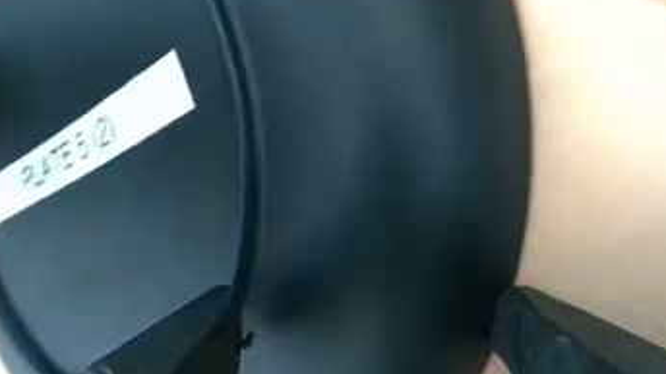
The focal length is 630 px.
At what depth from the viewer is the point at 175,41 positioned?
11.5cm

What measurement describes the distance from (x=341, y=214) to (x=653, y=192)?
4.7cm

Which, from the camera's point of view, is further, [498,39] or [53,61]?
[53,61]

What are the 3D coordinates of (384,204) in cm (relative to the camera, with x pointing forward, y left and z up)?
(9.6, -0.8, -0.3)

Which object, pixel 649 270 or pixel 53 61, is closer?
pixel 649 270

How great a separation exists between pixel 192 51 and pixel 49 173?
5.5cm

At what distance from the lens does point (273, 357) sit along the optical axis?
10.8cm

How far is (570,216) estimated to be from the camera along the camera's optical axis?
10.1 cm

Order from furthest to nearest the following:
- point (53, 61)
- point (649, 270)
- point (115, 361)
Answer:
1. point (53, 61)
2. point (649, 270)
3. point (115, 361)

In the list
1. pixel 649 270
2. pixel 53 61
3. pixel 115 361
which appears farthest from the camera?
pixel 53 61

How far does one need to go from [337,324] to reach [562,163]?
45 millimetres

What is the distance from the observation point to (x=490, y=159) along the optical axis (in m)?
0.097

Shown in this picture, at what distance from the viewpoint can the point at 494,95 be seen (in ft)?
0.319

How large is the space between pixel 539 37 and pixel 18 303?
0.137 metres

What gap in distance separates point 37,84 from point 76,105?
16 mm

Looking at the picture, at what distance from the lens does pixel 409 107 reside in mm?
95

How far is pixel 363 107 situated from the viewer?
95mm

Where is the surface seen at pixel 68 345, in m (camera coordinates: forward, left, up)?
(0.145, 0.062, -0.037)

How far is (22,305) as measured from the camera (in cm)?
15.6

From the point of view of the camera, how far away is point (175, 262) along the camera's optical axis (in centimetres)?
12.0

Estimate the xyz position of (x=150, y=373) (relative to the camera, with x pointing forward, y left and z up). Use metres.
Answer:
(0.069, 0.020, -0.021)
